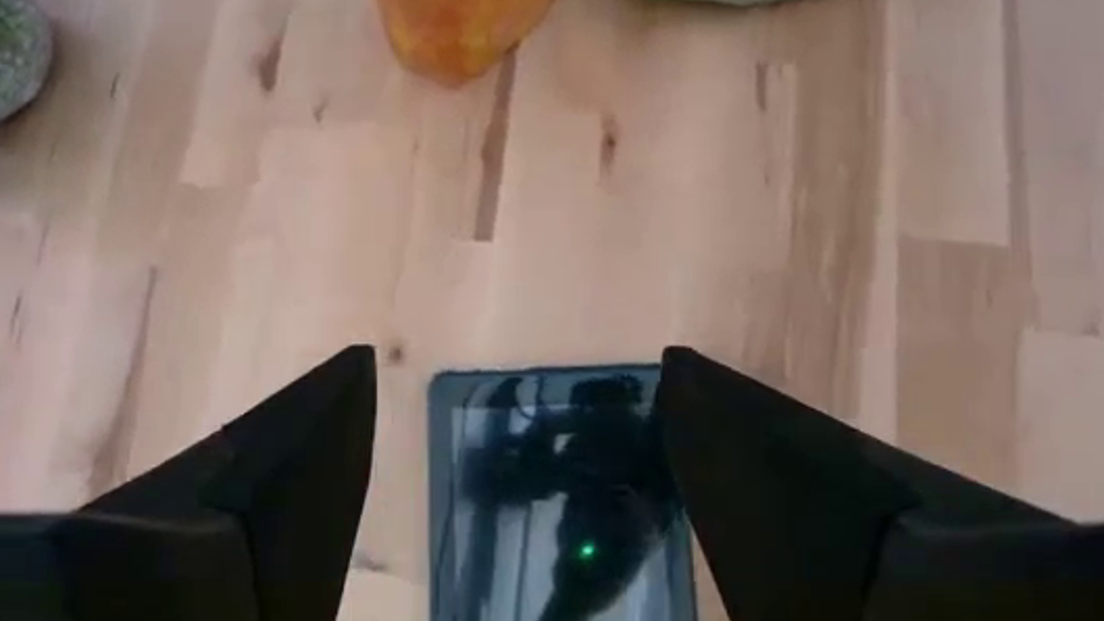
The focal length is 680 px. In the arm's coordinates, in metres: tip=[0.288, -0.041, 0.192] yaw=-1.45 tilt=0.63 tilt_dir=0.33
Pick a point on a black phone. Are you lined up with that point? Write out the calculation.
Black phone: at (563, 486)
Where the gripper would land if lowered vertically: (558, 423)
Offset right in the picture ≈ 0.002 m
Offset up in the picture ≈ -0.028 m
Picture right, in the arm's axes = (cos(yaw), sin(yaw)) = (cos(-1.45), sin(-1.45)) = (0.121, -0.993)
Picture up, in the arm's axes = (-sin(yaw), cos(yaw)) = (0.993, 0.121)
Move = offset right · picture right + offset up · picture up = 0.002 · (0.121, -0.993) + (-0.028) · (0.993, 0.121) = (-0.028, -0.005) m
New position = tip + move = (0.288, -0.041) + (-0.028, -0.005) = (0.260, -0.046) m
Distance to move = √((-0.028)² + (-0.005)²) = 0.028 m
Lined up (within 0.02 m)? 0.028 ≥ 0.02, so no
